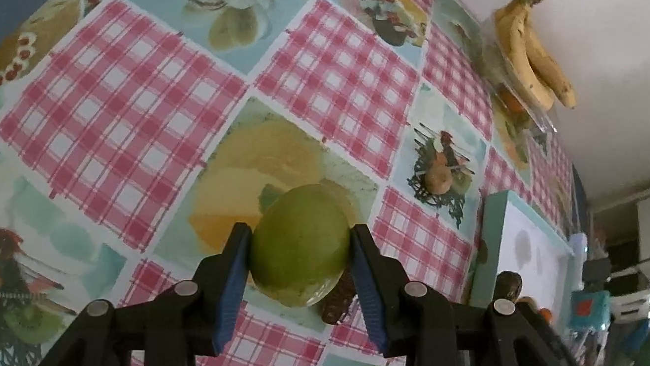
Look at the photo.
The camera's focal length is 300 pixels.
Q: If the worktop seen at <104, 80> were knocked directly away from the green fruit seen at <299, 246>, would it slide toward the left or right edge of the picture?
A: left
Q: By the rule that equal-sized things look smaller with distance, which of two equal-sized objects at these positions would seem smallest, the worktop seen at <104, 80> or the green fruit seen at <299, 246>?
A: the worktop
Q: I want a half-size crop that excludes the worktop seen at <104, 80>. Which half do I discard, left or right?
A: left
Q: If the robot turns its camera a little to the left, does the white tray seen at <492, 238> move toward the middle of the view?
A: no
Q: Someone says the green fruit seen at <299, 246> is farther from the camera than the worktop seen at <104, 80>. Are they right?
A: no
